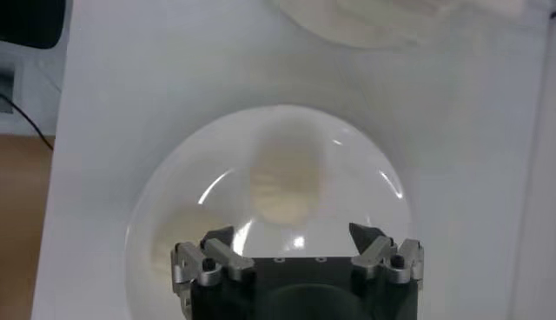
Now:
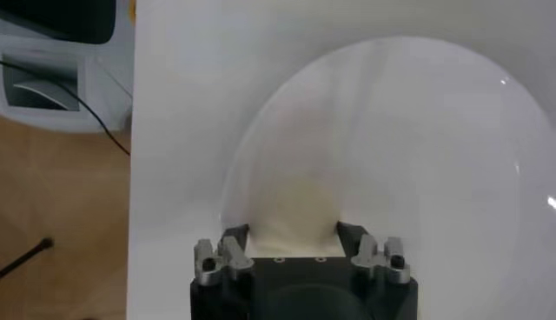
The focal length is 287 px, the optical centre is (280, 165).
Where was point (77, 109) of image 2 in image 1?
[10, 111]
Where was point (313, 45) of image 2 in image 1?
[221, 101]
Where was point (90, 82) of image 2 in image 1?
[28, 85]
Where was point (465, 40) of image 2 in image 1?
[345, 107]
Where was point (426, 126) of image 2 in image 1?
[309, 173]
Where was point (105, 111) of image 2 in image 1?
[43, 116]
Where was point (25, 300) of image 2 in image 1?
out of view
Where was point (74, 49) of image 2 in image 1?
[12, 50]
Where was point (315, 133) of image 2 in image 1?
[216, 174]
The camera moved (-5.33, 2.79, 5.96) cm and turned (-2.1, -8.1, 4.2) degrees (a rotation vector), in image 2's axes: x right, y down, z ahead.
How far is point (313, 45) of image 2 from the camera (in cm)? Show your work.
In image 1: (221, 101)
Lens distortion: small
Without the rotation = (221, 101) rotated by (2.1, 8.1, -4.2) degrees = (257, 94)
Shift in x = 257 − 313 = -56 px
Pixels from centre = 257 − 280 = -23 px
Depth = (focal length × move right − pixels from centre × move ahead) ÷ shift = (287 × (-5.33) − (-23) × 5.96) ÷ (-56) = (-1529.71 − (-137.08)) ÷ (-56) = -1392.63 ÷ (-56) = 24.9 cm
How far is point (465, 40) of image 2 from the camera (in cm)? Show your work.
In image 1: (345, 107)
Lens distortion: small
Without the rotation = (345, 107) rotated by (2.1, 8.1, -4.2) degrees = (385, 87)
Shift in x = 385 − 465 = -80 px
Pixels from centre = 385 − 280 = 105 px
Depth = (focal length × move right − pixels from centre × move ahead) ÷ shift = (287 × (-5.33) − 105 × 5.96) ÷ (-80) = (-1529.71 − 625.8) ÷ (-80) = -2155.51 ÷ (-80) = 26.9 cm
